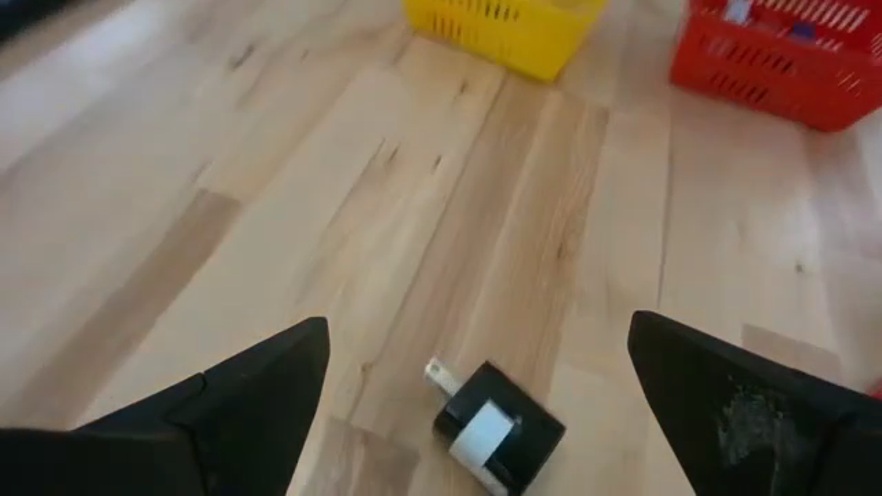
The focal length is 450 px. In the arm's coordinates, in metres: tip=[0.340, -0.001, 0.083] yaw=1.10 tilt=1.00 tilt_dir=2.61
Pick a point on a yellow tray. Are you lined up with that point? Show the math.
Yellow tray: at (507, 31)
Going straight down, the gripper lands at: (457, 409)
Error right in the picture: about 0.040 m
Error up in the picture: about 0.261 m
Picture right, in the arm's axes = (cos(yaw), sin(yaw)) = (cos(1.10), sin(1.10)) = (0.454, 0.891)
Picture up, in the arm's axes = (-sin(yaw), cos(yaw)) = (-0.891, 0.454)
Move = error right * picture right + error up * picture up = 0.040 * (0.454, 0.891) + 0.261 * (-0.891, 0.454) = (-0.214, 0.154) m
Goal = tip + move = (0.340, -0.001) + (-0.214, 0.154) = (0.126, 0.153) m
Length of the move = sqrt((-0.214)^2 + 0.154^2) = 0.264 m
Lined up (within 0.02 m)? 0.264 >= 0.02, so no
